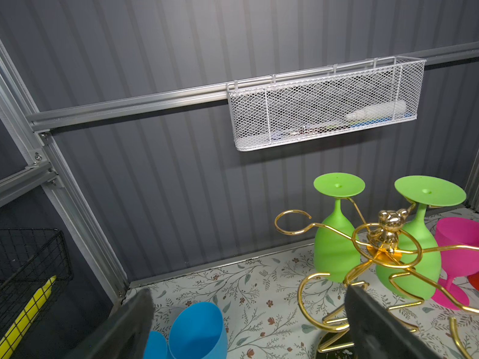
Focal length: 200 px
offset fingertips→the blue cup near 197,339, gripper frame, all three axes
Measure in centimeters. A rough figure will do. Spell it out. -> nine centimetres left, thirty centimetres down, fourteen centimetres forward
